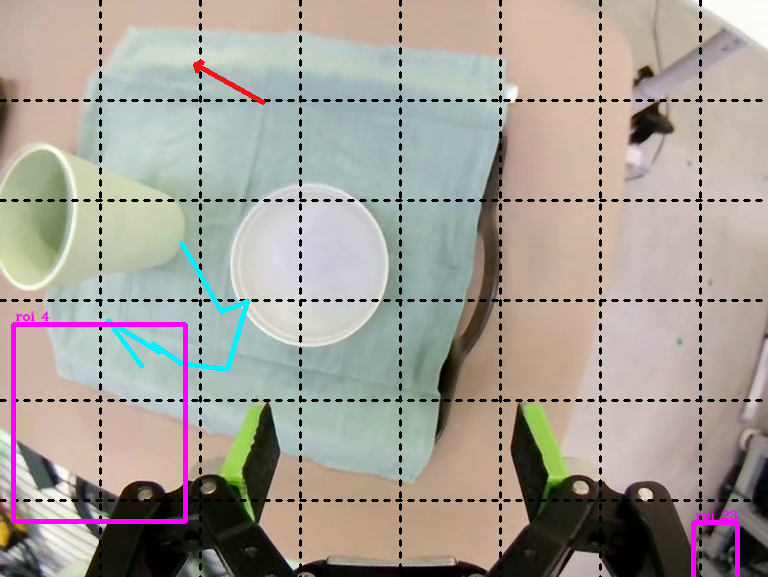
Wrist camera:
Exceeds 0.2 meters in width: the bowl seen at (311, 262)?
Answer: No
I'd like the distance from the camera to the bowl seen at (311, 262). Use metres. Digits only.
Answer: 0.344
